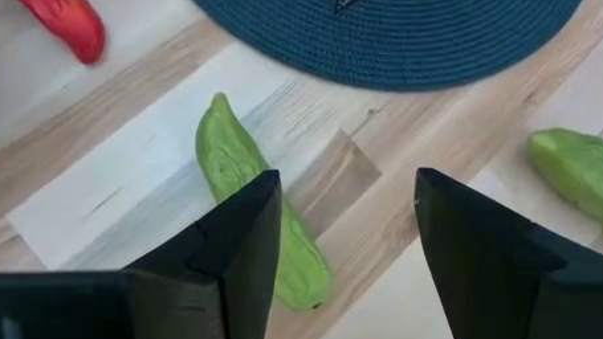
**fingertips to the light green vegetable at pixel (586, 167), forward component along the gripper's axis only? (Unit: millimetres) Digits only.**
141

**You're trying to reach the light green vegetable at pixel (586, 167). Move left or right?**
right

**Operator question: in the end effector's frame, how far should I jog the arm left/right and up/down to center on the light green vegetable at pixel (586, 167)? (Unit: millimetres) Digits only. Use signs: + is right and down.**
[161, 65]

